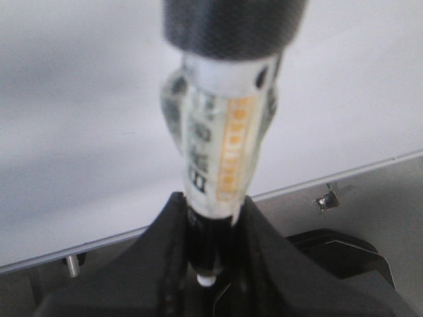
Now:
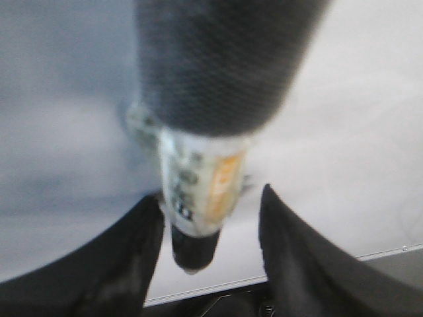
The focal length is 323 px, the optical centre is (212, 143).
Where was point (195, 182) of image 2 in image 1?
moved
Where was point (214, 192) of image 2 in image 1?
moved
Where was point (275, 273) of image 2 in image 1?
on the gripper
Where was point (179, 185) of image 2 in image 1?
moved
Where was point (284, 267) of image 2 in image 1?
on the gripper
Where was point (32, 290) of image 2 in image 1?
on the gripper
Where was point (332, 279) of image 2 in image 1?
on the gripper
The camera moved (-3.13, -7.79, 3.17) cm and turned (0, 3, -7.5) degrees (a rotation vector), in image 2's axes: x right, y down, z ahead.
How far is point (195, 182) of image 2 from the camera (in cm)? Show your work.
Same point in image 1: it moved, so can't triangulate
Depth ≈ 9.0 cm
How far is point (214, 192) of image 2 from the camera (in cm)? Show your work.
Same point in image 1: it moved, so can't triangulate
Depth ≈ 9.5 cm
